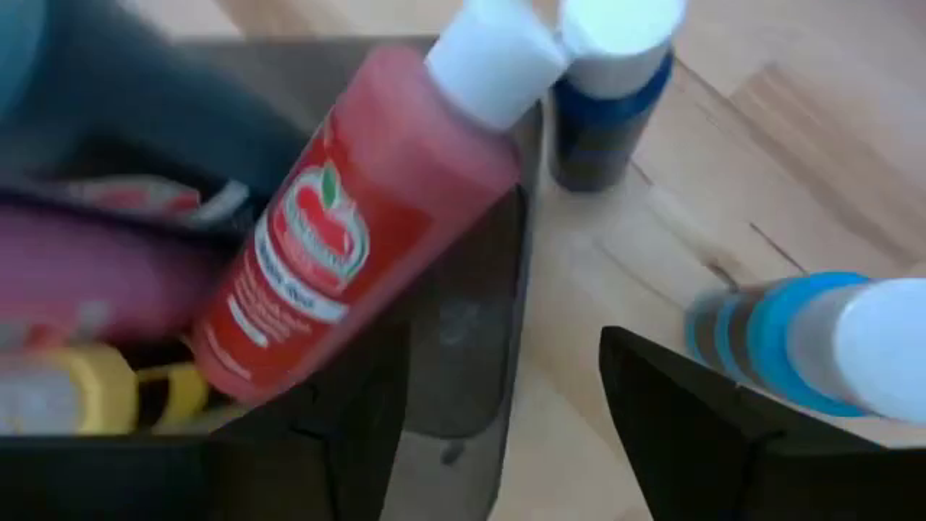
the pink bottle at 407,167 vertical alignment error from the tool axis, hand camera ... Up: 0.038 m.
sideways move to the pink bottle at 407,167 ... Left: 0.023 m.
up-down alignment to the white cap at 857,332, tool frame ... Up: 0.012 m.
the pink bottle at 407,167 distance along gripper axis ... 0.013 m.
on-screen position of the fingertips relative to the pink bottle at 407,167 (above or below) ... Below.
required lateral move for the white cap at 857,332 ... Right.
